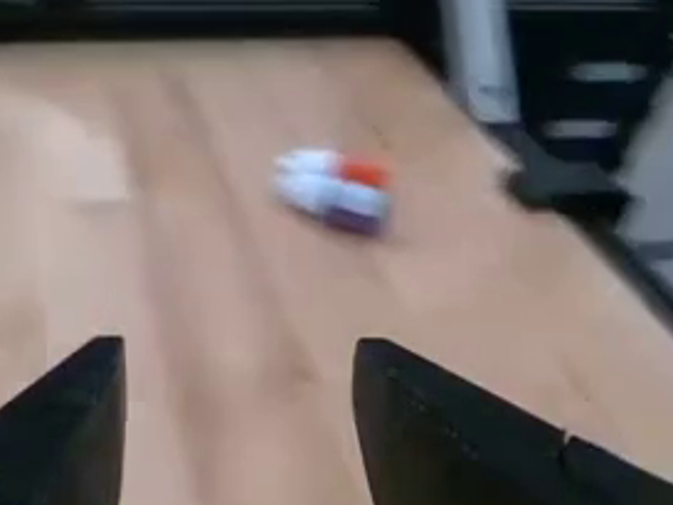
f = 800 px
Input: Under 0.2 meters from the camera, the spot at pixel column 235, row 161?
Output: Nope
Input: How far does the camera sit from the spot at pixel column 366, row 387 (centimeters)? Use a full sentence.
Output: The depth of the spot at pixel column 366, row 387 is 10.4 centimeters.
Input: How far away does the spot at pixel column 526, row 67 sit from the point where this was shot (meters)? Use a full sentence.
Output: The range from the camera to the spot at pixel column 526, row 67 is 0.582 meters.
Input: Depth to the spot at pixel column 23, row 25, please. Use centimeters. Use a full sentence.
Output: The distance from the camera to the spot at pixel column 23, row 25 is 44.5 centimeters.
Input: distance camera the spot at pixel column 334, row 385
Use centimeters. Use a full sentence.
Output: The z-distance from the camera to the spot at pixel column 334, row 385 is 28.3 centimeters.
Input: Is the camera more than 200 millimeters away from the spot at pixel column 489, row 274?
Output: Yep
